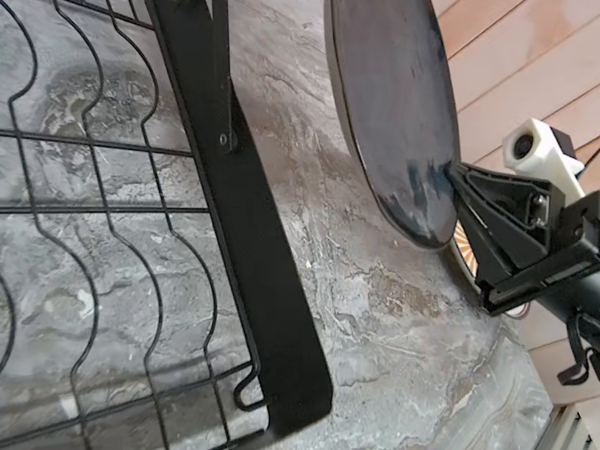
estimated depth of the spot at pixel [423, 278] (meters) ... 0.505
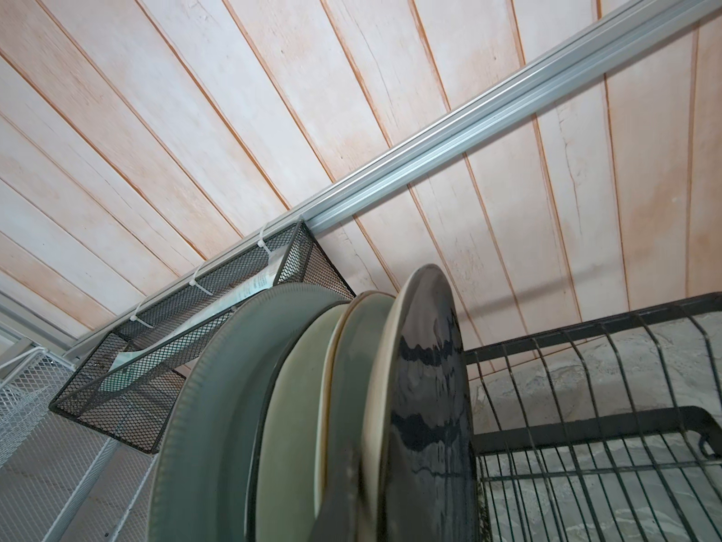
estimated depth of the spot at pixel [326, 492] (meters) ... 0.070
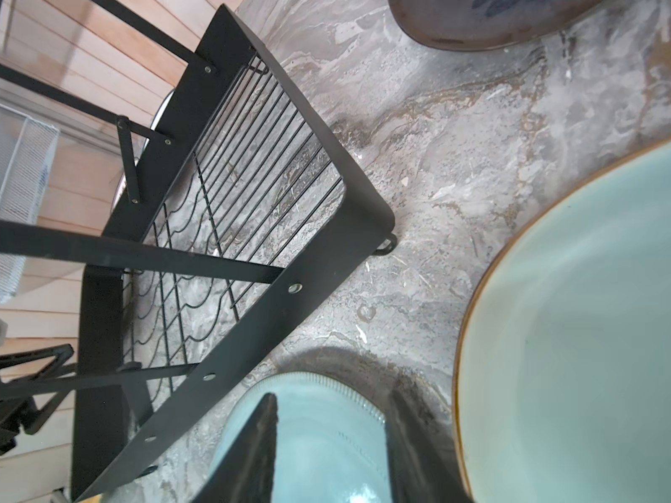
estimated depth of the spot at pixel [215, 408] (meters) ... 0.269
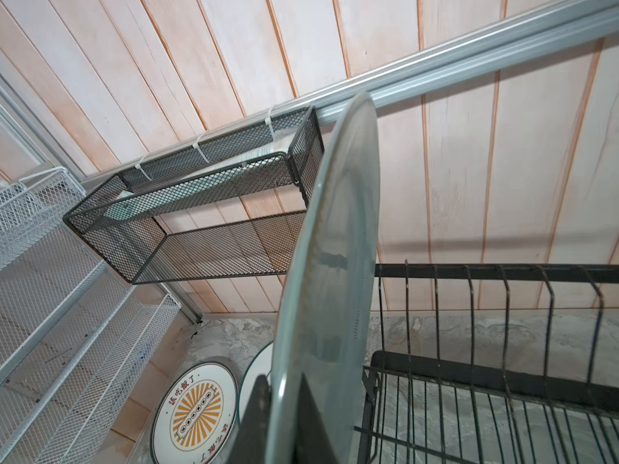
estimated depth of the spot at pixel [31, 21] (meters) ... 0.306
